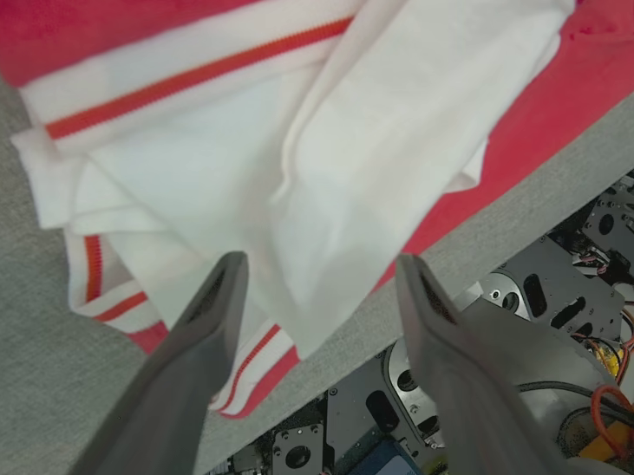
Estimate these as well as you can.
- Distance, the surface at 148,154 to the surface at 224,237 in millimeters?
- 29 mm
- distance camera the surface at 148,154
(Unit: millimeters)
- 97 mm
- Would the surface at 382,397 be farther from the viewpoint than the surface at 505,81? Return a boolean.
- true
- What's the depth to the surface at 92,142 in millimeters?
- 91 mm
